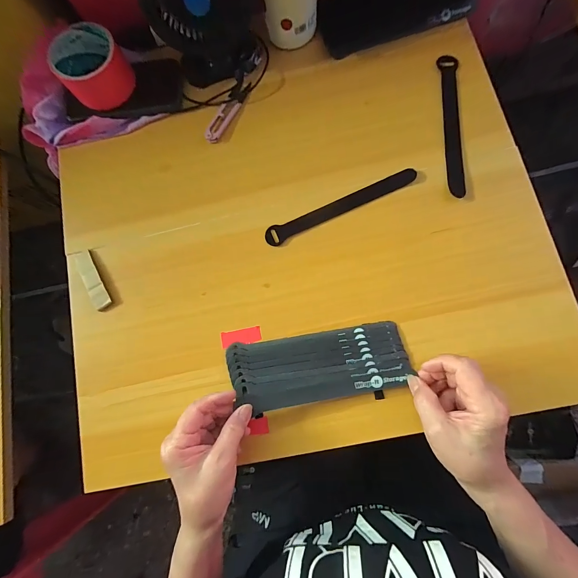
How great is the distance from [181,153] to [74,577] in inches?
48.86

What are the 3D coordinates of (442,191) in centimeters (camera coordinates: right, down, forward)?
(18.4, -11.7, 35.8)

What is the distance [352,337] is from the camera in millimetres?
341

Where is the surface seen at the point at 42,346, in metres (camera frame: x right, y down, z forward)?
(-0.650, 0.152, 0.785)

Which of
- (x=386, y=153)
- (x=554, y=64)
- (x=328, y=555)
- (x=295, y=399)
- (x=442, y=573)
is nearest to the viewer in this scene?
(x=442, y=573)

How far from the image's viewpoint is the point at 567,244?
0.938m

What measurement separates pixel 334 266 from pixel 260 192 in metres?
0.144

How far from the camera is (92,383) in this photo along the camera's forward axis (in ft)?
1.237

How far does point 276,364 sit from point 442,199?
0.279 m

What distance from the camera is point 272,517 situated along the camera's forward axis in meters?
0.382

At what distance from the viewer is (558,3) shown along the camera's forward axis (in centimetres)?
50.5

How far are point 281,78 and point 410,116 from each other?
0.181 metres

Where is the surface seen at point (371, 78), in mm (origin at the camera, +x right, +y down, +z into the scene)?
(111, -282, 398)

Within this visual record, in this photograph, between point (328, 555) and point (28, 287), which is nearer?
point (328, 555)

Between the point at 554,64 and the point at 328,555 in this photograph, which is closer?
the point at 328,555

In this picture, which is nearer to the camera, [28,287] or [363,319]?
[363,319]

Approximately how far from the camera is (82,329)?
1.265 feet

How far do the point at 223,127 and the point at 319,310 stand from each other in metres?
0.280

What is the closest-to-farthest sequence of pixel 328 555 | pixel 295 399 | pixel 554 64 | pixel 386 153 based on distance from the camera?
pixel 328 555
pixel 295 399
pixel 386 153
pixel 554 64

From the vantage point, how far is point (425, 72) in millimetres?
382

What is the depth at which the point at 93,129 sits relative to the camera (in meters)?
0.411

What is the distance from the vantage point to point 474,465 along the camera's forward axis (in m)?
0.251

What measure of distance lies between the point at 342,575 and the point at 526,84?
4.179 feet
